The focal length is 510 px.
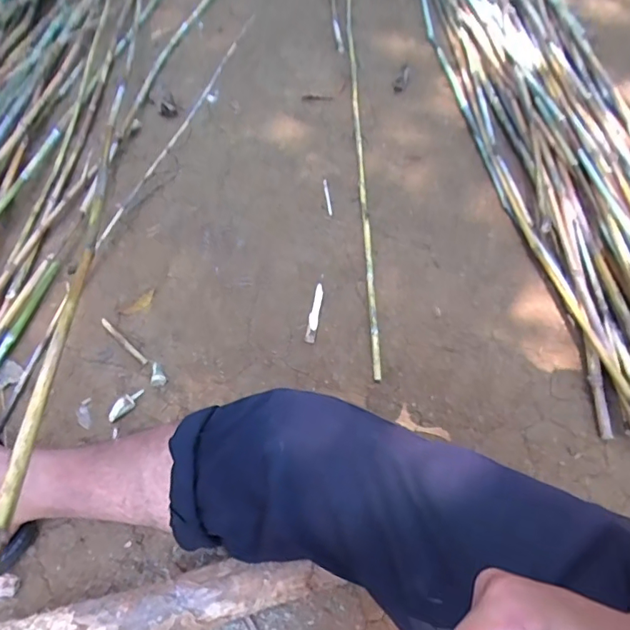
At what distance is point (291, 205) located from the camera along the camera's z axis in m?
1.123

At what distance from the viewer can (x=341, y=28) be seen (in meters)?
1.804

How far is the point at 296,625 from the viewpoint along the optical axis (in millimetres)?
609

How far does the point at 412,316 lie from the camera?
0.951 m

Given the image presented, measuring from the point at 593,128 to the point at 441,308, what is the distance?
2.068 ft

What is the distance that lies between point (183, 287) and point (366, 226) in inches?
15.94

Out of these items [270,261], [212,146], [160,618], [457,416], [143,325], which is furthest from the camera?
[212,146]

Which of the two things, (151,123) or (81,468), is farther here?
(151,123)

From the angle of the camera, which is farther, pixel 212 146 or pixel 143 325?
pixel 212 146

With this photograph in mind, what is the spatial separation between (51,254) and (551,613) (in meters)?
0.936

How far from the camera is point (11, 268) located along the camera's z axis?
0.908m

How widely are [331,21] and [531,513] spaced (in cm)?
186.0

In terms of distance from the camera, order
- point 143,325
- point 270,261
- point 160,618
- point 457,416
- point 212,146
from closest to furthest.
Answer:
point 160,618 → point 457,416 → point 143,325 → point 270,261 → point 212,146

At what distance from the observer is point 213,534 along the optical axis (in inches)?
21.20

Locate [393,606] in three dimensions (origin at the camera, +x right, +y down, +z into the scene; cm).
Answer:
(6.7, 24.9, 44.0)

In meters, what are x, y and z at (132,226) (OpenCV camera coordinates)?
(-0.367, -0.177, 1.034)

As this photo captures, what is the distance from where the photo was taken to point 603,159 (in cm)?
109.3

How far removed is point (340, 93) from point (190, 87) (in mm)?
459

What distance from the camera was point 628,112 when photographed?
1.313 meters

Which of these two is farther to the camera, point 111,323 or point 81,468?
point 111,323

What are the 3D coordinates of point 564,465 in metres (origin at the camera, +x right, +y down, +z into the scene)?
(0.365, 0.220, 0.753)

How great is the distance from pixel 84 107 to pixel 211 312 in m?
0.723

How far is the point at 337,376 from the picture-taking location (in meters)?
0.832
